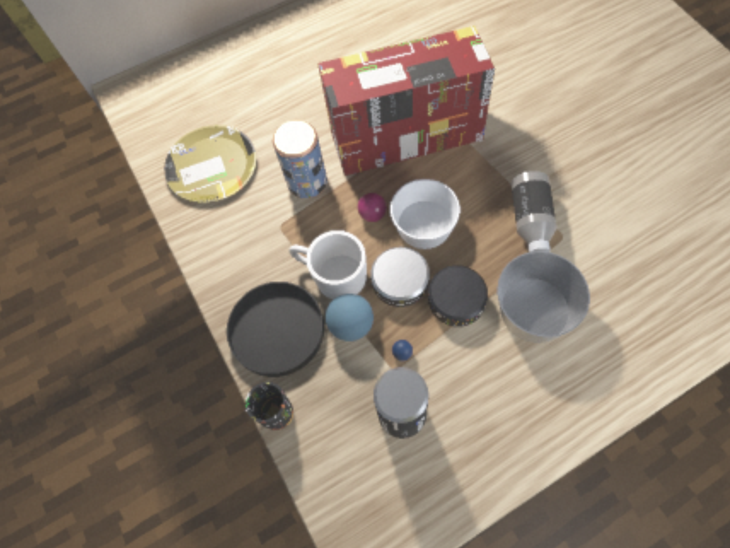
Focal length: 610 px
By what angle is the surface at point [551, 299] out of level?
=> Approximately 1 deg
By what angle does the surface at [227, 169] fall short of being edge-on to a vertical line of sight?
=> Approximately 90 deg
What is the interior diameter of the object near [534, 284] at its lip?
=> Approximately 121 millimeters
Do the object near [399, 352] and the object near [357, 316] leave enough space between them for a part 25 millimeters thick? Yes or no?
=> Yes
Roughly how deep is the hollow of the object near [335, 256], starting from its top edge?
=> Approximately 66 millimeters
